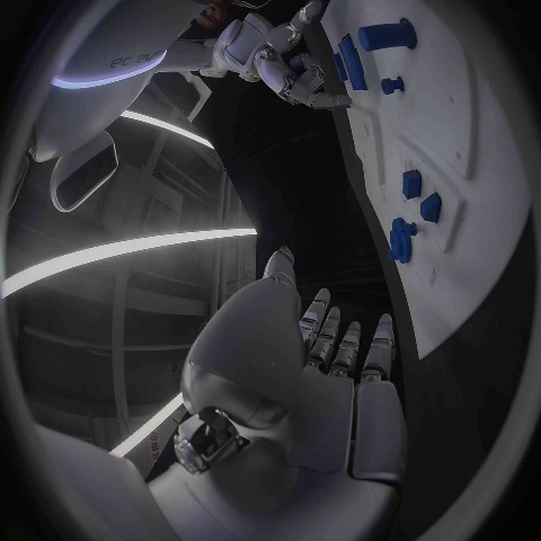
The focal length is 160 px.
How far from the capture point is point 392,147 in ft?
0.49

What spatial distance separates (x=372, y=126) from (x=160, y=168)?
2.86 m

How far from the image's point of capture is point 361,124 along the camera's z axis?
0.680 ft

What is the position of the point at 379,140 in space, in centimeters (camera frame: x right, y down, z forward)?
(16.9, -16.7, 17.7)

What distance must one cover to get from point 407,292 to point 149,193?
278.3cm

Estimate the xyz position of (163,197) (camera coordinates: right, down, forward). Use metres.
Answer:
(-1.723, -0.925, 1.958)

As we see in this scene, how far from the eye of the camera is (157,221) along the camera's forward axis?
73.94 inches

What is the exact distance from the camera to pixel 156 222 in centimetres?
186.3

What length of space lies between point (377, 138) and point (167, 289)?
2536 mm

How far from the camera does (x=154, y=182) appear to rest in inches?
71.51

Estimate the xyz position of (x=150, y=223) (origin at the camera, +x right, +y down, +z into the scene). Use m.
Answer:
(-1.803, -0.557, 1.791)

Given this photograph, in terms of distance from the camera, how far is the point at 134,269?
5.193 feet

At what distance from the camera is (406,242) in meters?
0.17

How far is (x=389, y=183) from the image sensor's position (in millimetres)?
199

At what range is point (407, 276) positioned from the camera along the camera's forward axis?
0.679 ft
